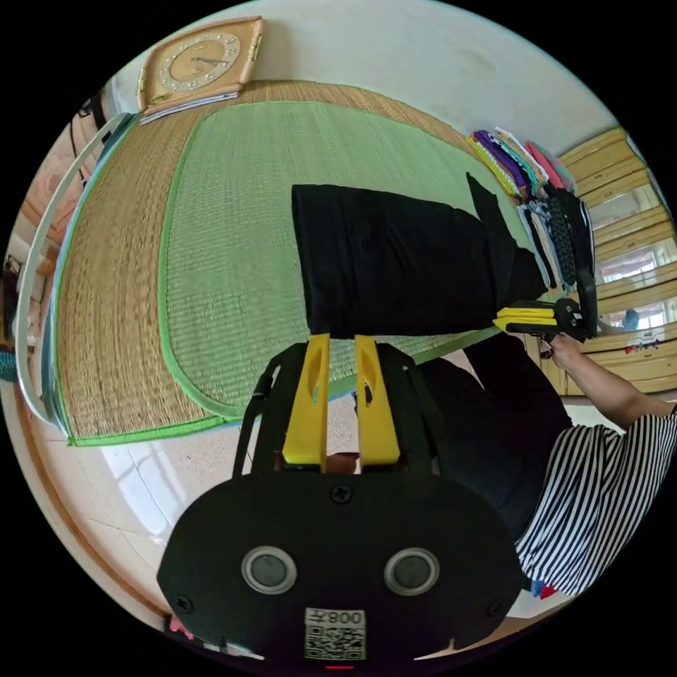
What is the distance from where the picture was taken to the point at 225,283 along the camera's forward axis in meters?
0.205

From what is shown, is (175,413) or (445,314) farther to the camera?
(445,314)

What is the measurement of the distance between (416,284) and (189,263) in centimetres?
31.0

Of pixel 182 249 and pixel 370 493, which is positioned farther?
pixel 182 249

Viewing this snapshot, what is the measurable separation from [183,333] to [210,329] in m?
0.036

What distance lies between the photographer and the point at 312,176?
25.6 cm

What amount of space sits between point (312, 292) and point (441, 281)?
0.209m

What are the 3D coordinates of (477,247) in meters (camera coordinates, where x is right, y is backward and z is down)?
(0.284, -0.332, -0.204)

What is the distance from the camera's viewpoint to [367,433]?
0.070 meters

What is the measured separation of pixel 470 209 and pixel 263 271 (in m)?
0.539

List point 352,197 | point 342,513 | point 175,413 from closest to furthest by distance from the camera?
point 342,513, point 175,413, point 352,197

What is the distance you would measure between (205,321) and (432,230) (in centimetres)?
37.5

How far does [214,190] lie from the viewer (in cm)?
20.5

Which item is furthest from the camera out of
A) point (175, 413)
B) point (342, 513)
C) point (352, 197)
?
point (352, 197)

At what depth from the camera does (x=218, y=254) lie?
204 millimetres

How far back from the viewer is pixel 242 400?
7.77 inches

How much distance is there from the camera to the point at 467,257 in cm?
31.9

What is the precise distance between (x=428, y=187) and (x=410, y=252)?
248 millimetres

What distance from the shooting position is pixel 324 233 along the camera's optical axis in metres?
0.232

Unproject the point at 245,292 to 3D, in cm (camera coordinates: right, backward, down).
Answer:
(-11.3, -21.2, -6.1)

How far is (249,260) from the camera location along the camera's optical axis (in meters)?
0.216

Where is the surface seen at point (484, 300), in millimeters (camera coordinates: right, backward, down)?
(273, -320, -85)

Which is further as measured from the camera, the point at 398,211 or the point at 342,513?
the point at 398,211
